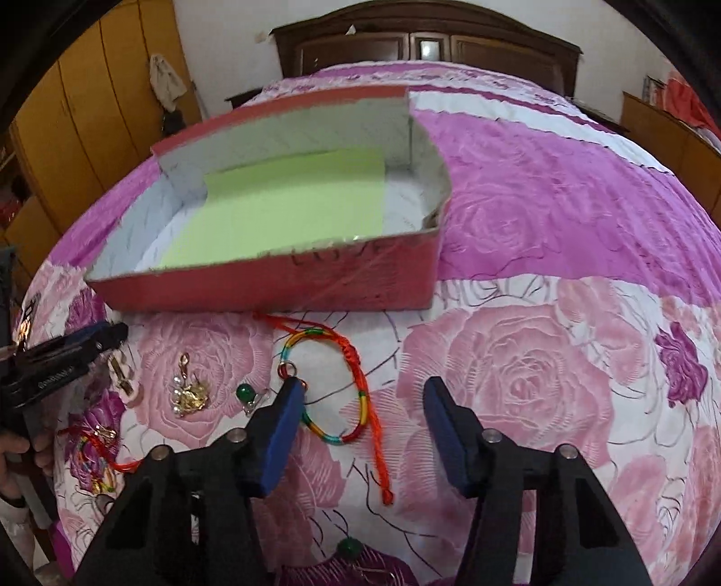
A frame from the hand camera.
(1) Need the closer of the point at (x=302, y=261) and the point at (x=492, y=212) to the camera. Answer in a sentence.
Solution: Of the point at (x=492, y=212) and the point at (x=302, y=261), the one nearer the lens is the point at (x=302, y=261).
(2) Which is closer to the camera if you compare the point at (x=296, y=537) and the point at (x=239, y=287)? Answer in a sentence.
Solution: Of the point at (x=296, y=537) and the point at (x=239, y=287), the one in front from the camera's view is the point at (x=296, y=537).
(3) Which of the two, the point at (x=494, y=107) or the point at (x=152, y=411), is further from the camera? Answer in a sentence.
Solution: Between the point at (x=494, y=107) and the point at (x=152, y=411), the more distant from the lens is the point at (x=494, y=107).
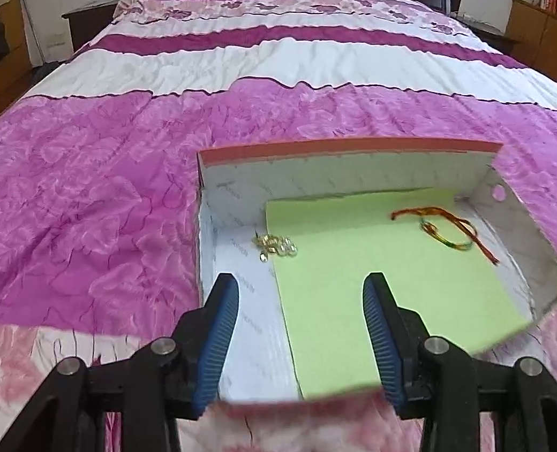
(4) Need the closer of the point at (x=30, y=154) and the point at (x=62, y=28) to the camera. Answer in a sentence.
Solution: Of the point at (x=62, y=28) and the point at (x=30, y=154), the one nearer the lens is the point at (x=30, y=154).
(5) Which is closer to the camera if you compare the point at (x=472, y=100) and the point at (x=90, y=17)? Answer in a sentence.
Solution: Of the point at (x=472, y=100) and the point at (x=90, y=17), the one in front from the camera's view is the point at (x=472, y=100).
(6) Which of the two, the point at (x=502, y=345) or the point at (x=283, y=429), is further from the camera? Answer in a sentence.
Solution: Between the point at (x=502, y=345) and the point at (x=283, y=429), the more distant from the lens is the point at (x=502, y=345).
